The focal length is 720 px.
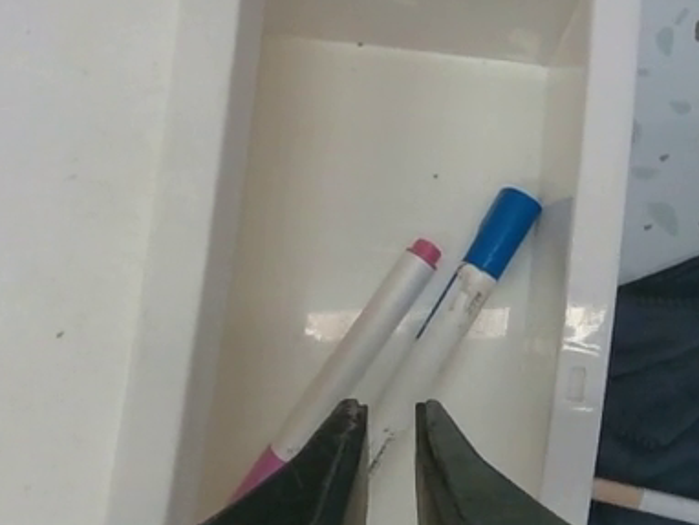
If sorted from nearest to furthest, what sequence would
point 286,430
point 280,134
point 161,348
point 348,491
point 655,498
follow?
point 348,491, point 161,348, point 286,430, point 280,134, point 655,498

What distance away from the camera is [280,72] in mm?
278

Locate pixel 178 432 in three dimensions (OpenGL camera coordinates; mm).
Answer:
(-43, -43, -180)

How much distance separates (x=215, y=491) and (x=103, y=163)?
12.8cm

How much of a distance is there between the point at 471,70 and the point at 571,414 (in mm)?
140

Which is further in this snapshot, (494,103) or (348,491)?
(494,103)

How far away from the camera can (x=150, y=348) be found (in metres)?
0.183

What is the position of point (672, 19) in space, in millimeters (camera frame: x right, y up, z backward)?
(191, 144, -426)

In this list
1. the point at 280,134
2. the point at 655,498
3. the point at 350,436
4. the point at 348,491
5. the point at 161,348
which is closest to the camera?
the point at 348,491

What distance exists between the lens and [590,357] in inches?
7.51

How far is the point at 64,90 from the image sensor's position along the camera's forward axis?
0.665ft

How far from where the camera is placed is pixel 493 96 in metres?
0.269

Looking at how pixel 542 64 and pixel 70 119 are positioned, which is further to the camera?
pixel 542 64

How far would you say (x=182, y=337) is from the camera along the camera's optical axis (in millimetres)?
183

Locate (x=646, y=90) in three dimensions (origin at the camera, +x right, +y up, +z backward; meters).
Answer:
(0.175, 0.101, -0.422)

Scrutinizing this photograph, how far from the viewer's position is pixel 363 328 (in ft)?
0.847

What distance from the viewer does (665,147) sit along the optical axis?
41.6 cm

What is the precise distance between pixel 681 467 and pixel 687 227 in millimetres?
137

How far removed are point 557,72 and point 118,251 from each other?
6.30 inches

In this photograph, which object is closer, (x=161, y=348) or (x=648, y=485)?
(x=161, y=348)

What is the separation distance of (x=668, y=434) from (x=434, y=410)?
29.4cm

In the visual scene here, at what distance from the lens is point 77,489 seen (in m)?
0.188

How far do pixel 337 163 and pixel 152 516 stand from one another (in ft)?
0.475
